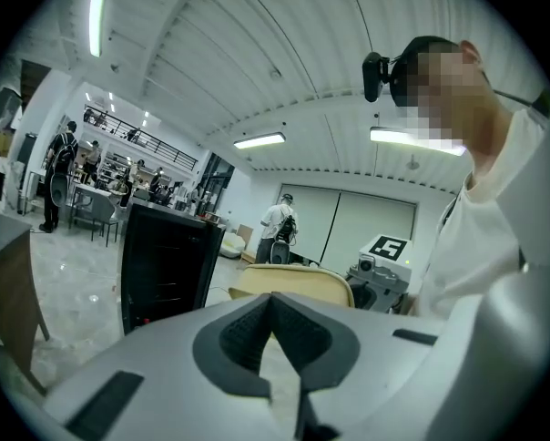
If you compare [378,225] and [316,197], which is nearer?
[378,225]

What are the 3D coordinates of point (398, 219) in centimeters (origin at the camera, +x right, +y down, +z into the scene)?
(282.8, -5.0, 255.9)

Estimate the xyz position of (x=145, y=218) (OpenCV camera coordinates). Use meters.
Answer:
(-0.559, -0.014, 0.458)

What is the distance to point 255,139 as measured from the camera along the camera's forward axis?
2288mm

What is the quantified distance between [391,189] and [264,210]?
11.112ft

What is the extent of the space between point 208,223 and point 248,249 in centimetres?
361.9

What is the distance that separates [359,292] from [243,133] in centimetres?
338.9

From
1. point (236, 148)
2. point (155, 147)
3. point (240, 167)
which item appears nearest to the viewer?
point (236, 148)

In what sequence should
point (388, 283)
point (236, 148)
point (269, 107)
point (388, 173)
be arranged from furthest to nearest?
point (236, 148) > point (388, 173) > point (269, 107) > point (388, 283)

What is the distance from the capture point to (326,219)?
11.026 feet

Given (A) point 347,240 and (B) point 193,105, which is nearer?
(B) point 193,105

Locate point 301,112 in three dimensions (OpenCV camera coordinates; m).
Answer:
(0.407, -1.607, 1.737)

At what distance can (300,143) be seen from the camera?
260.2 centimetres

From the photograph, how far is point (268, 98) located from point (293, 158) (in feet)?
5.42

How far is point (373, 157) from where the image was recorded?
2157mm

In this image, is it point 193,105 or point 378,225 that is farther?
point 378,225

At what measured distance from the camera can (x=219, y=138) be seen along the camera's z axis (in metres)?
3.07

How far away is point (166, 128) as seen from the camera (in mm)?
5352

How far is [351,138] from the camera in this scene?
6.451 ft

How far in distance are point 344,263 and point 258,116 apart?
3.57m

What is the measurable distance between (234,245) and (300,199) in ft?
7.43

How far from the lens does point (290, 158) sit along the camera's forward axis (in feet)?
10.88

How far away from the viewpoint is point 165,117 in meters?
2.19
